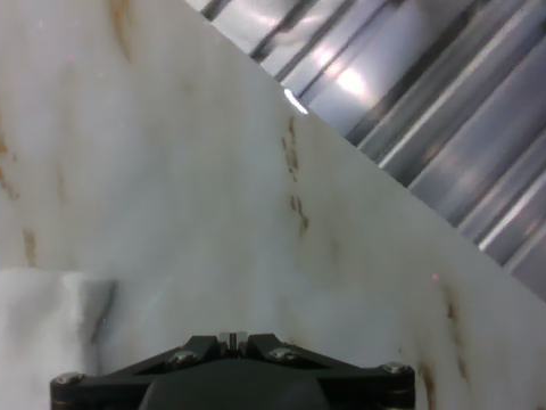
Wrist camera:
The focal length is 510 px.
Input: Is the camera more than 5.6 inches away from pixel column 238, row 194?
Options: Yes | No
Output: Yes
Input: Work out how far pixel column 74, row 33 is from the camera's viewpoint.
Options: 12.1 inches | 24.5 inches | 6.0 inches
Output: 12.1 inches
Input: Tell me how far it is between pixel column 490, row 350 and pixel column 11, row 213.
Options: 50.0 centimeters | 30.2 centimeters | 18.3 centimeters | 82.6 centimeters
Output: 30.2 centimeters
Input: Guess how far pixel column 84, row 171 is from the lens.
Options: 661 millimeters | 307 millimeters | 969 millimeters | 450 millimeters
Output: 307 millimeters
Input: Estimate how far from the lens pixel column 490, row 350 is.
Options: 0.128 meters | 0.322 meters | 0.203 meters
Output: 0.322 meters
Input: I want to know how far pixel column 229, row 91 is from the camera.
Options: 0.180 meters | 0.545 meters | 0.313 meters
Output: 0.313 meters
